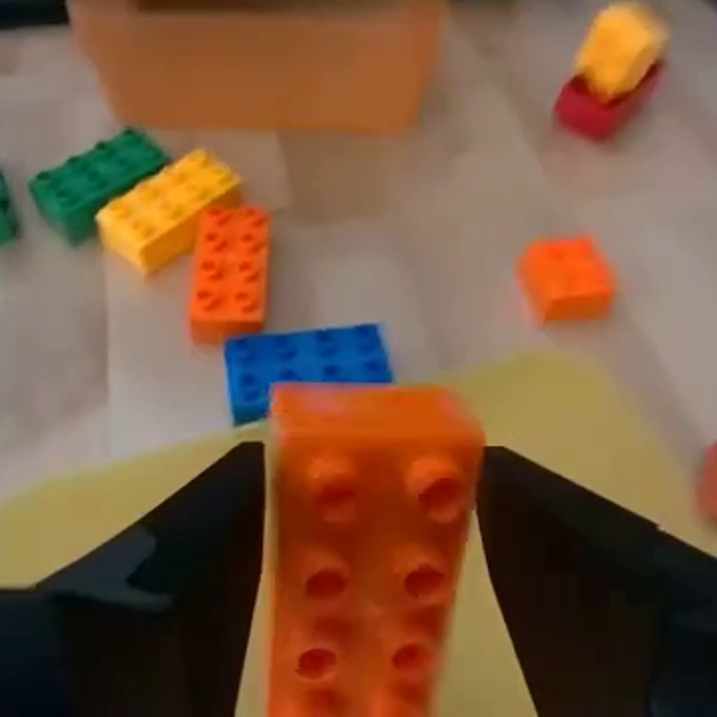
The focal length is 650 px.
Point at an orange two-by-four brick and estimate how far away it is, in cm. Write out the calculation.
Pixel: (381, 447)
Edge pixels: (276, 550), (463, 551)
Size in the image = √((463 − 276)² + (551 − 550)²) = 187 px
Actual size ≈ 2.9 cm
Depth = focal length × actual size / size in the image = 650 × 2.9 / 187 = 10.1 cm
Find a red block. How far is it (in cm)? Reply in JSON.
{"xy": [590, 116], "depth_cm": 34.9}
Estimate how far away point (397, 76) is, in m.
0.33
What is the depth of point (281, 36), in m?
0.30
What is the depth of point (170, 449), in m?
0.18
